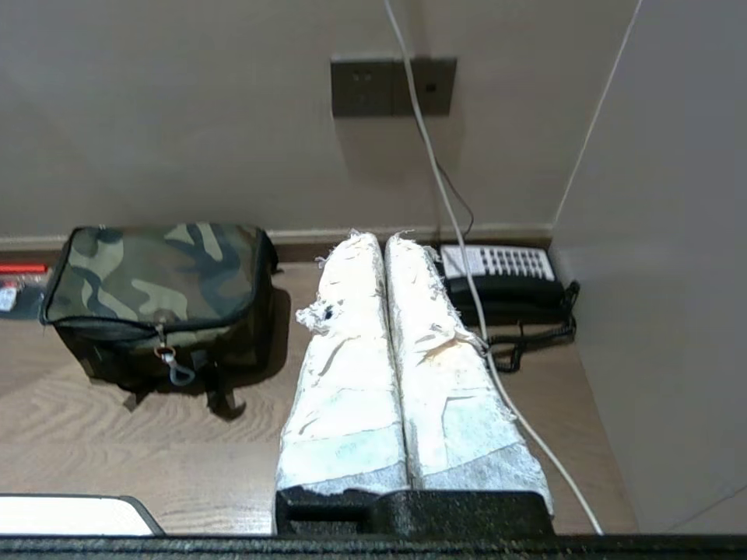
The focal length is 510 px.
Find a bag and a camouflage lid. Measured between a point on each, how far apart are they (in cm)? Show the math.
Bag: pixel (158, 306), depth ~ 74.3 cm
Camouflage lid: pixel (171, 274), depth ~ 77.0 cm
Difference across the image ~ 4.8 cm
Depth difference = 77.0 - 74.3 = 2.7 cm
Distance = sqrt(difference across the image**2 + depth difference**2) = sqrt(4.8**2 + 2.7**2) = 5.5 cm
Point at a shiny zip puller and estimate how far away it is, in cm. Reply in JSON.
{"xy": [182, 374], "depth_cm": 80.2}
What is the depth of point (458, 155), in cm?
82.8
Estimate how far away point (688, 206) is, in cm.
56.8
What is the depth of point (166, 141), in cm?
80.7
